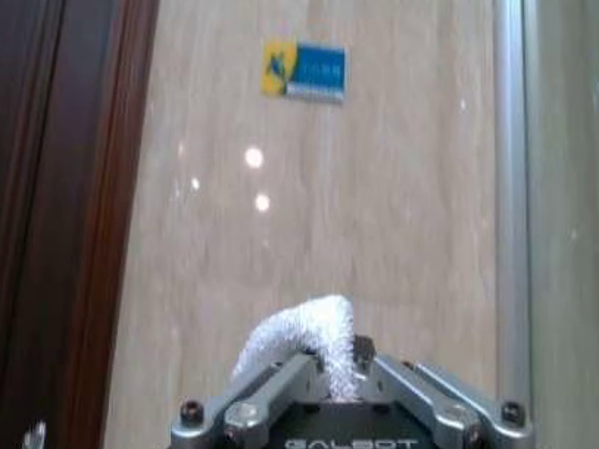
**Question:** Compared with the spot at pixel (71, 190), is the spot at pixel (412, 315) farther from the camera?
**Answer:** no

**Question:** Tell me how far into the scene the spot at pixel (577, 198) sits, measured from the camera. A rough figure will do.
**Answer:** 61 centimeters

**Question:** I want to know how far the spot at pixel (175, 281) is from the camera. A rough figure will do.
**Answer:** 61 centimeters

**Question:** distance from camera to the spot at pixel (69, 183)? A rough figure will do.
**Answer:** 73 centimeters

